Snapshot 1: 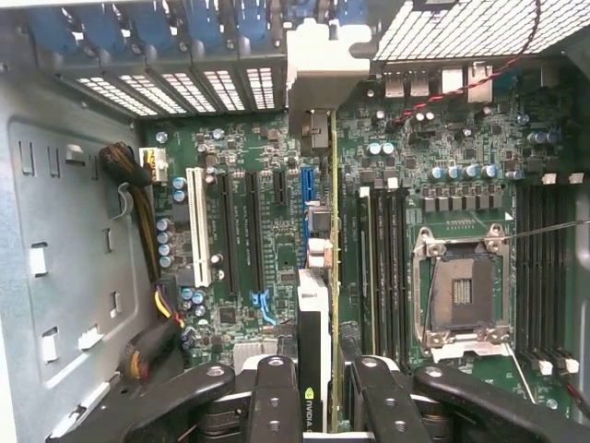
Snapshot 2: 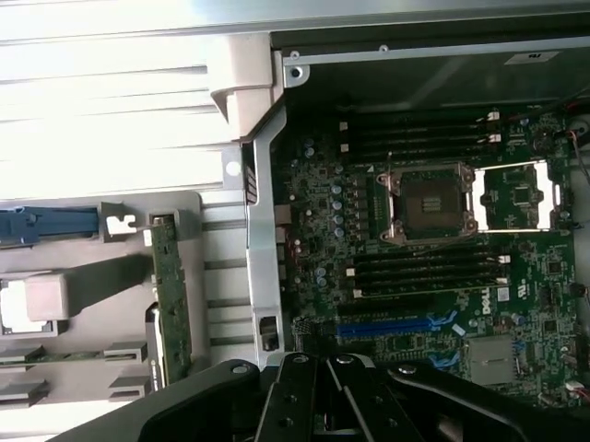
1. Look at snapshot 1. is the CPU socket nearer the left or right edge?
right
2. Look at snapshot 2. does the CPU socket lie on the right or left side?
right
